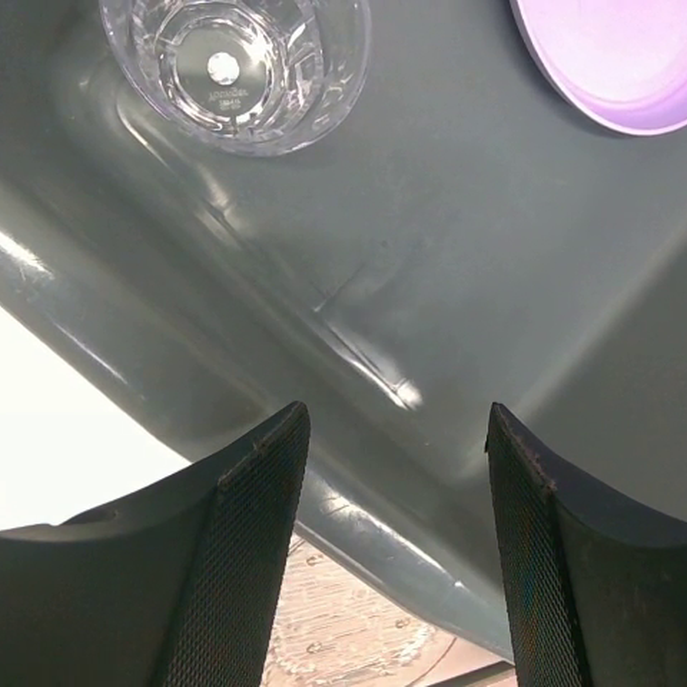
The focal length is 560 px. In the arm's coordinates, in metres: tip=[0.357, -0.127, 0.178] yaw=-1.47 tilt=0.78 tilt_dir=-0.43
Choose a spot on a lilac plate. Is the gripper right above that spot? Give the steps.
Lilac plate: at (644, 65)
Where the gripper would land: (272, 319)
Gap right in the picture ≈ 0.232 m
Gap up in the picture ≈ 0.142 m
Picture right, in the arm's axes = (cos(yaw), sin(yaw)) = (cos(-1.47), sin(-1.47)) = (0.101, -0.995)
Picture up, in the arm's axes = (-sin(yaw), cos(yaw)) = (0.995, 0.101)
Move = gap right * picture right + gap up * picture up = 0.232 * (0.101, -0.995) + 0.142 * (0.995, 0.101) = (0.165, -0.216) m
Target = tip + move = (0.357, -0.127) + (0.165, -0.216) = (0.522, -0.343) m
Distance to move = sqrt(0.165^2 + (-0.216)^2) = 0.272 m
Lined up (within 0.02 m)? 0.272 >= 0.02, so no
